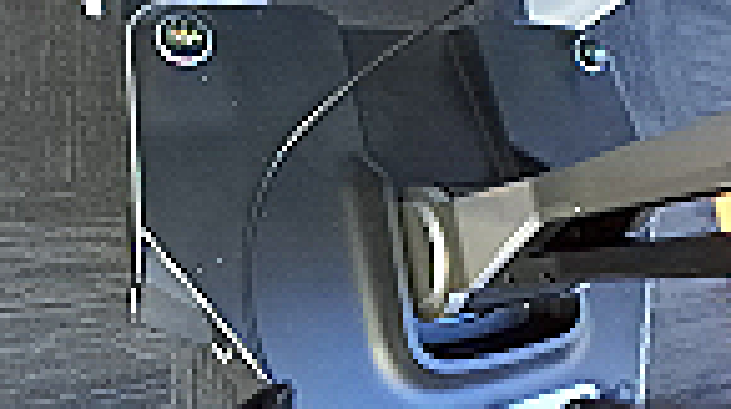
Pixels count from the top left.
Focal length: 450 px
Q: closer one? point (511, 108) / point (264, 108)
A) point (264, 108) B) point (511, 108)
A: A
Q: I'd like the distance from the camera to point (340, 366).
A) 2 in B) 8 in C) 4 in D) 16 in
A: D
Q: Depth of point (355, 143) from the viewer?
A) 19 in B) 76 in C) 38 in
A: A
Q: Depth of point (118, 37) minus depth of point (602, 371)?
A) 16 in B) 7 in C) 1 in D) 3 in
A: B
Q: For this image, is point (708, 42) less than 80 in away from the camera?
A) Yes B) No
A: A
